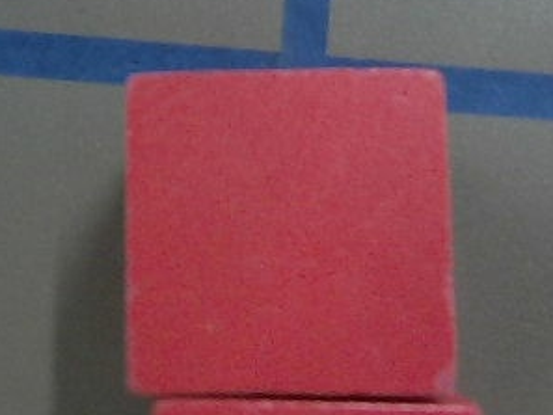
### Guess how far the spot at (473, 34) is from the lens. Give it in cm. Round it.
The camera is 19 centimeters from the spot at (473, 34).

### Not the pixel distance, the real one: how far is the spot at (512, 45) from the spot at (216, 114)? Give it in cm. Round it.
The distance is about 8 centimeters.

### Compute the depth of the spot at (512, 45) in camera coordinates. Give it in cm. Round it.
It's roughly 19 centimeters from the lens.

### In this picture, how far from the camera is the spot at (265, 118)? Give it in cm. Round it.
The camera is 14 centimeters from the spot at (265, 118).

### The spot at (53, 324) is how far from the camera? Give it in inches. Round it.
The depth is 7 inches.

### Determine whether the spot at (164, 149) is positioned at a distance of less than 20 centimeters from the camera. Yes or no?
yes

